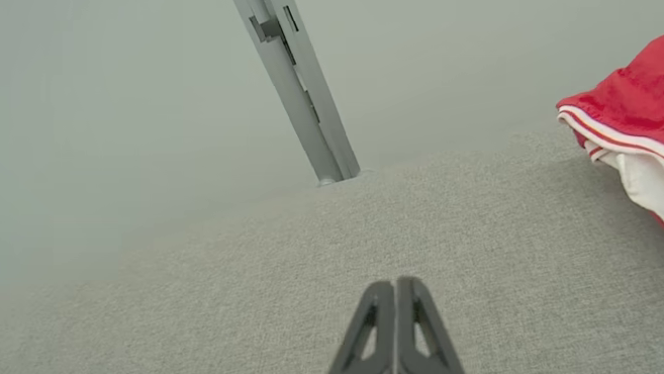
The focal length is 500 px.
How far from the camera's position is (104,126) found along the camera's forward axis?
859mm

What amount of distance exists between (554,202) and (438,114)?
456 mm

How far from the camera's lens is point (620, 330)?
8.66 inches

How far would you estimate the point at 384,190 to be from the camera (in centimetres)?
44.6

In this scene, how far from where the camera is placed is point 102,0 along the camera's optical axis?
0.76 meters

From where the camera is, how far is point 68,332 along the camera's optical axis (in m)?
0.43

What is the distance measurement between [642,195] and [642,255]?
0.107 feet

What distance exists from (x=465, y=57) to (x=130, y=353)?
1.893 feet

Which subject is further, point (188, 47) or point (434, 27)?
point (188, 47)

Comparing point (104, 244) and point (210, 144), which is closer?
point (210, 144)

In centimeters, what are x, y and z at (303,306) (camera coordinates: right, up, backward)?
(-1.9, -8.0, -32.7)

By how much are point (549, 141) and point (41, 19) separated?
738 millimetres

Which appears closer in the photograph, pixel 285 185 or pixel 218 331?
pixel 218 331

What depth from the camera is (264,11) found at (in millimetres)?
744

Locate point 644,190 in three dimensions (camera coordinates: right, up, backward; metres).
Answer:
(0.165, -0.001, -0.251)

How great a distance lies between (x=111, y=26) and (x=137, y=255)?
0.41 m

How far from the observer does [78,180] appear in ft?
3.00

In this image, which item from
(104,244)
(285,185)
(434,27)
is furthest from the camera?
(104,244)

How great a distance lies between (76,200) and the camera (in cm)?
93.5

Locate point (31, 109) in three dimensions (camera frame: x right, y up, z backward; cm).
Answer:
(-48.3, 12.1, -85.9)

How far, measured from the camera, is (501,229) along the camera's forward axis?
0.32 meters

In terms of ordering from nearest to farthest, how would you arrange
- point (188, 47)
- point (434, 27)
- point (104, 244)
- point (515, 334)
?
1. point (515, 334)
2. point (434, 27)
3. point (188, 47)
4. point (104, 244)

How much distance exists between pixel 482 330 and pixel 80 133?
80.6 centimetres
